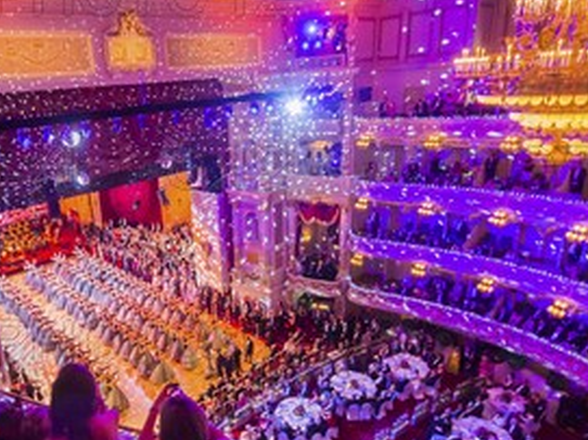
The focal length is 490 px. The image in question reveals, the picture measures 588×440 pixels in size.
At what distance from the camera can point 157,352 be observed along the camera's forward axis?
14.1 meters

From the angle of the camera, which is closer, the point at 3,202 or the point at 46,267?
the point at 3,202

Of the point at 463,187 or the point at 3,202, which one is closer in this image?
the point at 3,202

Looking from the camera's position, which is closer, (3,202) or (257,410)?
(3,202)

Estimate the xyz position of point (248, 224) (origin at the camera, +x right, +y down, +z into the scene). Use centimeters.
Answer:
(-177, 16, 1706)

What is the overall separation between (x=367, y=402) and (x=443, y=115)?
27.9 feet

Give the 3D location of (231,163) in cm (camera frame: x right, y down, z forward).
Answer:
(-228, -188, 1629)

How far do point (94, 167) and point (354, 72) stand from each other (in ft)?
29.4

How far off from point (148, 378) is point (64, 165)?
6.36 meters

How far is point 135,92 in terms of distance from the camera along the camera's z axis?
38.0ft

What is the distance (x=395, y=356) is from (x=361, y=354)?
3.15 ft

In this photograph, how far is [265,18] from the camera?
49.1ft

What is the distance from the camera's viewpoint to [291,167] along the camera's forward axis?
16.7 m

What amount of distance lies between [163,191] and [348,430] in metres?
17.3

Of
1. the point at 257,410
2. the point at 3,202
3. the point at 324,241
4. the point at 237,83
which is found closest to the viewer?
the point at 3,202

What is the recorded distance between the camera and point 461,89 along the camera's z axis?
53.1ft

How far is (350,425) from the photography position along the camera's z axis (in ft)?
41.1

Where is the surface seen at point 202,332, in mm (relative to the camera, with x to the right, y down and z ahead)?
(-2961, 3517, 14840)

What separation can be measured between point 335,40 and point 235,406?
11.3 m

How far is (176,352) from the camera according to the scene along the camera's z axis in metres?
14.0

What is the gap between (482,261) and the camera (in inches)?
630

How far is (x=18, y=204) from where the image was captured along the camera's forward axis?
10035 mm

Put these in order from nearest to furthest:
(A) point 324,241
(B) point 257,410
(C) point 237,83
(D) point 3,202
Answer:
(D) point 3,202 → (B) point 257,410 → (C) point 237,83 → (A) point 324,241
